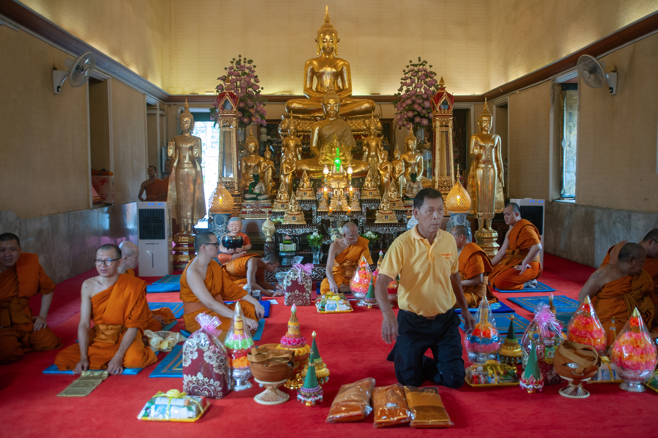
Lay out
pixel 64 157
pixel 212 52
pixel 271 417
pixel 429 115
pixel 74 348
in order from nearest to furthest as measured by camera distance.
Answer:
pixel 271 417 < pixel 74 348 < pixel 64 157 < pixel 429 115 < pixel 212 52

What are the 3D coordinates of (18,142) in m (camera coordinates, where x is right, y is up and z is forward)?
(-3.68, 0.90, 5.62)

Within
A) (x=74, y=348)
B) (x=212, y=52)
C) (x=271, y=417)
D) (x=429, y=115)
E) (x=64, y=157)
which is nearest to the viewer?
(x=271, y=417)

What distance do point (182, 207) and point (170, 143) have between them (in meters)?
0.98

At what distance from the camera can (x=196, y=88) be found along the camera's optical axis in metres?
11.2

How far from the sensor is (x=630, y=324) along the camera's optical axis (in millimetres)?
3059

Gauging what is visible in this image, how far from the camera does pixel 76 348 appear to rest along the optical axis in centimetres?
345

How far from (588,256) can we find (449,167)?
247 centimetres

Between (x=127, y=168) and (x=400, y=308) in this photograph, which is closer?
(x=400, y=308)

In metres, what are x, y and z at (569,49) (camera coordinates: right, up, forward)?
(3.95, 2.79, 7.79)

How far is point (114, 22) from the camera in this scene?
8.44 meters

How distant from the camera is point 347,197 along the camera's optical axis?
7250 millimetres

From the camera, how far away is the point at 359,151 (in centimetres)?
943

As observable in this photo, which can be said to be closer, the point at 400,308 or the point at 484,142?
the point at 400,308

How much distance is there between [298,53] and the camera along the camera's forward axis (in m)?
11.2

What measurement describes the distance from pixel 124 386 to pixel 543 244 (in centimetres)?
645

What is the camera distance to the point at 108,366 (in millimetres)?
3346

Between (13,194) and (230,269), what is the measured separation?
2683 millimetres

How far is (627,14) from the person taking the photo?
20.6 ft

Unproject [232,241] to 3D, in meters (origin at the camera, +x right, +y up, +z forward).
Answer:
(-1.02, -0.24, 5.03)

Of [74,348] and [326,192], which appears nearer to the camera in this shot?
[74,348]

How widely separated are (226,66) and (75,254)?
20.5 feet

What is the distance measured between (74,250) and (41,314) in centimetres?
306
